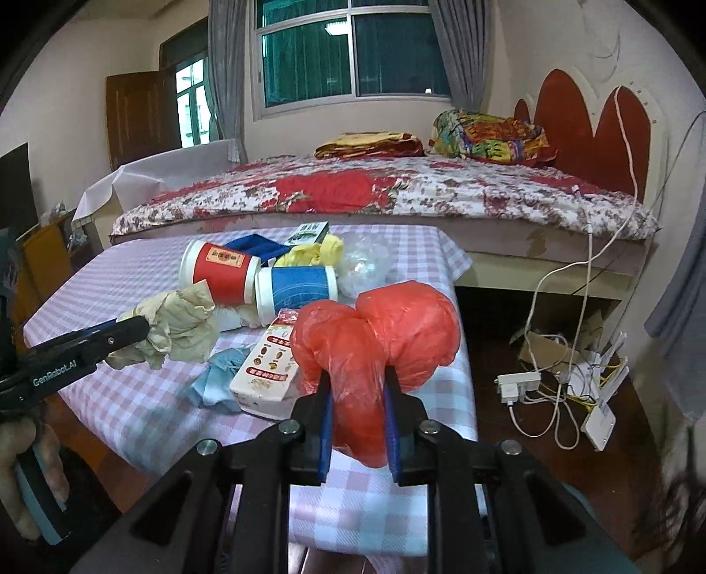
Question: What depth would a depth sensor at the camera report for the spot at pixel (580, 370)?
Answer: 63.0 cm or so.

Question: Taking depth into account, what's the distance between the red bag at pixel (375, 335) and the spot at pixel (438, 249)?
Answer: Close to 35.8 cm.

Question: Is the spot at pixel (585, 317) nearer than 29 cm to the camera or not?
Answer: No

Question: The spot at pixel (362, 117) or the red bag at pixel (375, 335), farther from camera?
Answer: Looks like the spot at pixel (362, 117).

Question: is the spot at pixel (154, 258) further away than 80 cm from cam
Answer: No

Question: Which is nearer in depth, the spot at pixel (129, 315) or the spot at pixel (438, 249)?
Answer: Going with the spot at pixel (129, 315).

